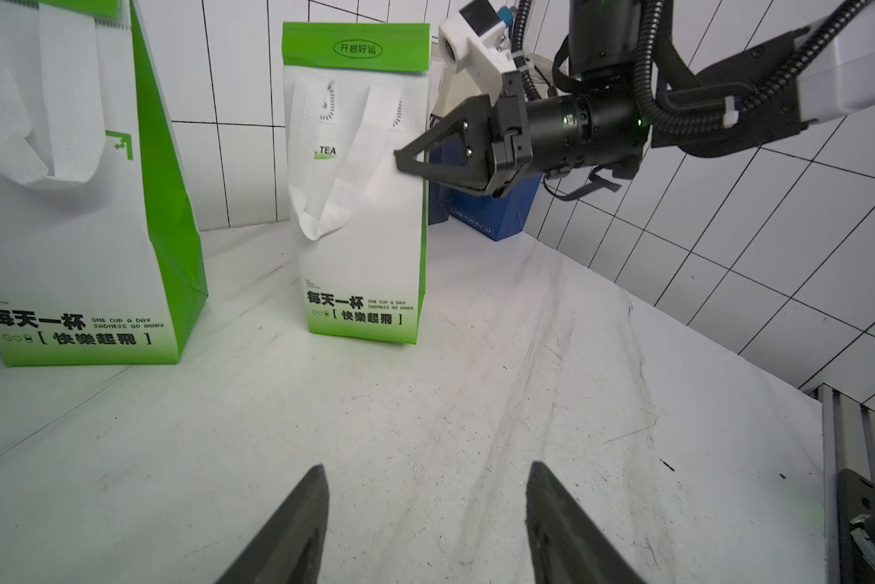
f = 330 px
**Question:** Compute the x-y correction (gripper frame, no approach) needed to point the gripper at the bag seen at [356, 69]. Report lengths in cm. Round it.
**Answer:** left 5, then up 11

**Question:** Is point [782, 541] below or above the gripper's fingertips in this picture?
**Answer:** below

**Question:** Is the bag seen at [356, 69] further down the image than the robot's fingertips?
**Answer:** no

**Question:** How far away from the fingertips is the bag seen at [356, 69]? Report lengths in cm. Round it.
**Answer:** 28

